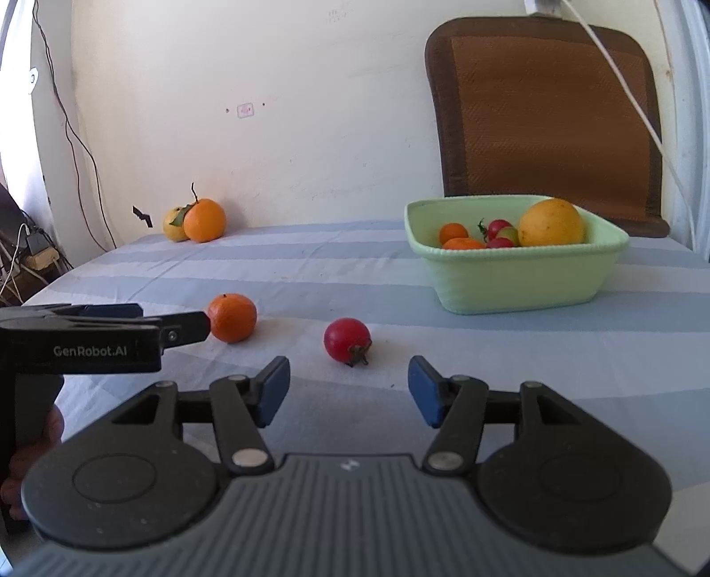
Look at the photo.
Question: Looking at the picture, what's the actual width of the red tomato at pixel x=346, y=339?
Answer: Approx. 2.8 centimeters

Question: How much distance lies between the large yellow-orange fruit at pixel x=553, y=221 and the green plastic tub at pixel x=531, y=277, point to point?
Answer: Approx. 7.6 centimeters

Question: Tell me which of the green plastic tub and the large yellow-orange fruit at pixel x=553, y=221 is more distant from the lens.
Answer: The large yellow-orange fruit

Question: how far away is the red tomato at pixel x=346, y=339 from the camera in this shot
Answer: Approx. 19.0 centimeters

